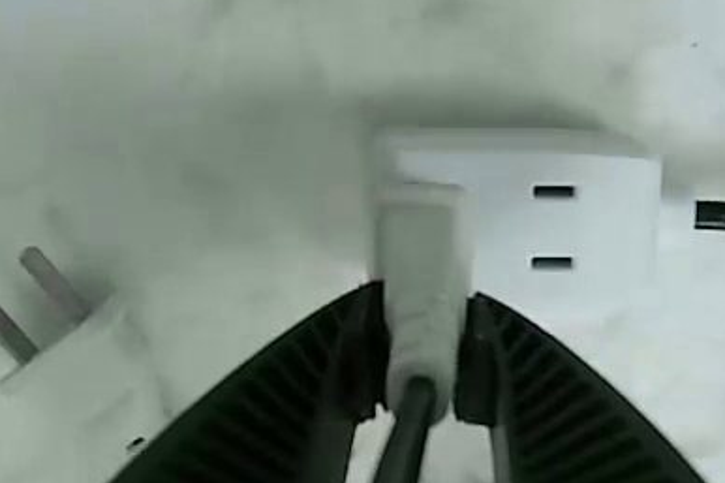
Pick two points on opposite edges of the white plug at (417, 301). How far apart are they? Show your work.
True span ≈ 1.3 cm
Edges: (385, 301), (466, 301)
Apparent span = 466 − 385 = 81 px
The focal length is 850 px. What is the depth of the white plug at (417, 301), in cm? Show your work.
Distance = focal length × true span / apparent span = 850 × 1.3 / 81 = 13.6 cm
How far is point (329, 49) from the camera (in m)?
0.159
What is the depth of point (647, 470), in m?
0.095
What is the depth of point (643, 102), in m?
0.167
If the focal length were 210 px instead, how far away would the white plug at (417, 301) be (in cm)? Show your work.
Distance = focal length × true span / apparent span = 210 × 1.3 / 81 = 3.4 cm
